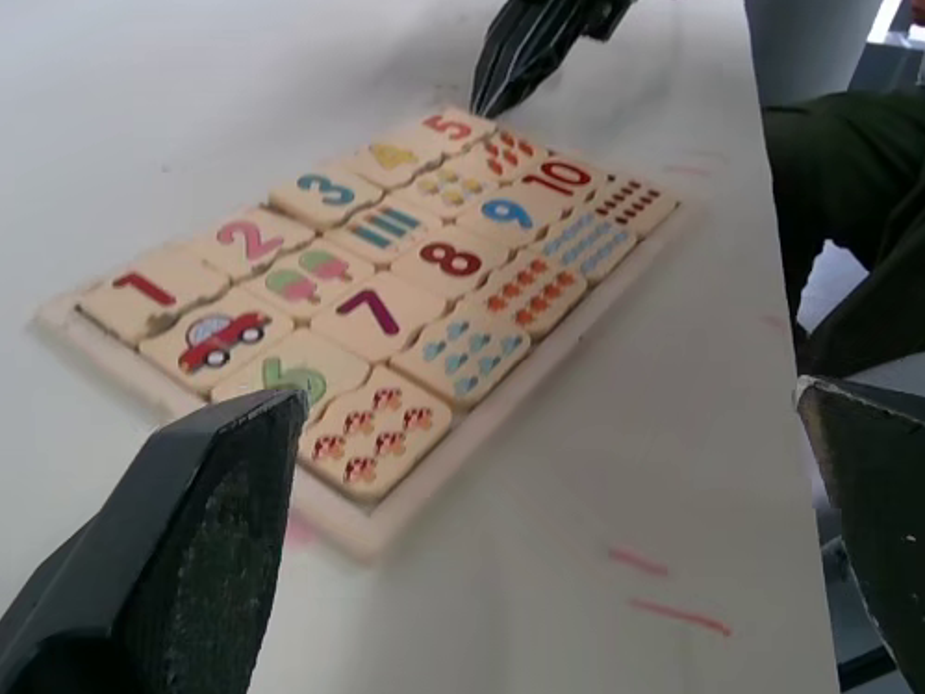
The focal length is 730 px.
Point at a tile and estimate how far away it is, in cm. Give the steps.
Position in the image: (138, 303)
Opposite edges: (102, 326), (201, 261)
Size in pixels = √((201 − 102)² + (326 − 261)²) = 118 px
Actual size ≈ 3.6 cm
Distance from the camera = focal length × actual size ÷ size in pixels = 730 × 3.6 ÷ 118 = 22.3 cm
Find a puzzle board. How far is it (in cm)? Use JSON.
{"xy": [414, 279], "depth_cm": 23.6}
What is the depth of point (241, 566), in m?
0.077
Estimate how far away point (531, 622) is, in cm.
15.9
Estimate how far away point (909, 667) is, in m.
0.077
